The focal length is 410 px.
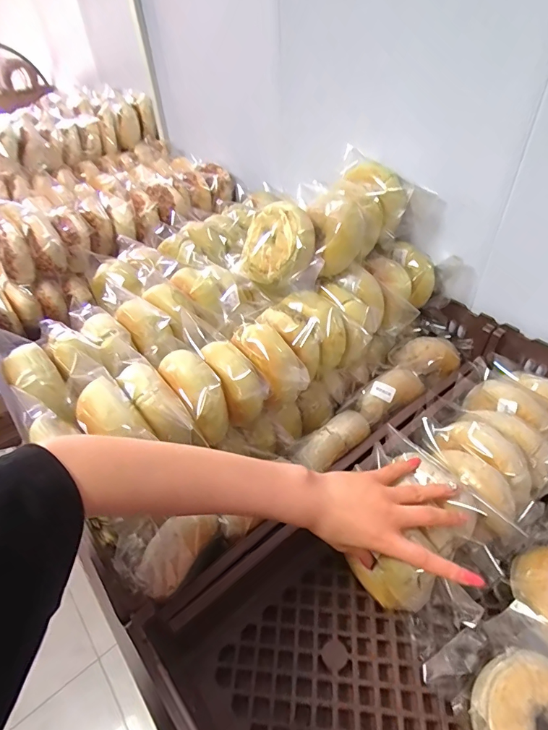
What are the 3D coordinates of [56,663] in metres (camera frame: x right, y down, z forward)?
(-0.640, 0.881, 1.212)

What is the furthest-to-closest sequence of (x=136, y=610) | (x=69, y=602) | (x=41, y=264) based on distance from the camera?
(x=69, y=602) > (x=41, y=264) > (x=136, y=610)

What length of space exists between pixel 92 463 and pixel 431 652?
37.8cm

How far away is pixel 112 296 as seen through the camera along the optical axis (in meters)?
0.555

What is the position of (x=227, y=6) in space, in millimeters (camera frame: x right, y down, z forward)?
(-101, -773, 887)

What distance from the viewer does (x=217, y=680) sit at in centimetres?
39.2

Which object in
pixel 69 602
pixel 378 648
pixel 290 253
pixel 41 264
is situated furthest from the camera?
pixel 69 602

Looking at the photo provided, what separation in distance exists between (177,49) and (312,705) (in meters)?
1.067

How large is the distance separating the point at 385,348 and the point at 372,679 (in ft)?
1.260

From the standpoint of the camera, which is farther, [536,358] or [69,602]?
[69,602]

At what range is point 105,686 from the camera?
116.1 cm

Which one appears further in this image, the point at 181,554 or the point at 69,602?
the point at 69,602

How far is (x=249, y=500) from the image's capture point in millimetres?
333

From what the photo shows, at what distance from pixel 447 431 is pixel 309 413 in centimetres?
17.0

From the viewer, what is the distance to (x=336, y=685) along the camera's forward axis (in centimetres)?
39.2

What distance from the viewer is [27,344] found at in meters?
0.454

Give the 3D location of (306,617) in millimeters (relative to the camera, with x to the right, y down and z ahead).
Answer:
(34, 264, 430)

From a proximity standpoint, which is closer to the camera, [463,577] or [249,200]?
[463,577]

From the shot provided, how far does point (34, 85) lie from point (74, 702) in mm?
1690

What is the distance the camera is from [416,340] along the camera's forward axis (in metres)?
0.577

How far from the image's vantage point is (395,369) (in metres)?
0.542

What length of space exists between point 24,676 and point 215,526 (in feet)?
0.593

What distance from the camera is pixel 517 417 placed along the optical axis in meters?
0.489
